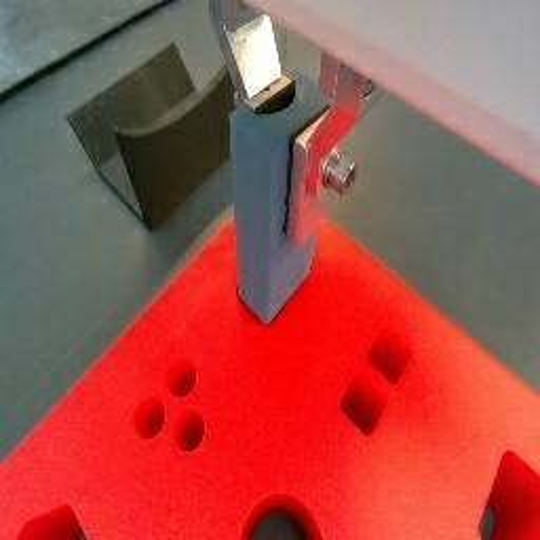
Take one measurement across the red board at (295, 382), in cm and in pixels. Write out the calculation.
True size ≈ 21.8 cm
Edge pixels: (81, 382), (519, 382)
Size in pixels = 519 - 81 = 438 px
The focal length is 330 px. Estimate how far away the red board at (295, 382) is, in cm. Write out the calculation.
Distance = focal length × true size / size in pixels = 330 × 21.8 / 438 = 16.4 cm
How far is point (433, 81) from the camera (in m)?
0.06
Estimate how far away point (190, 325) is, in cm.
17.8
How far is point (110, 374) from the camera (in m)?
0.17
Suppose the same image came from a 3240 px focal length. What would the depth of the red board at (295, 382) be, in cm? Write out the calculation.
Distance = focal length × true size / size in pixels = 3240 × 21.8 / 438 = 161.3 cm
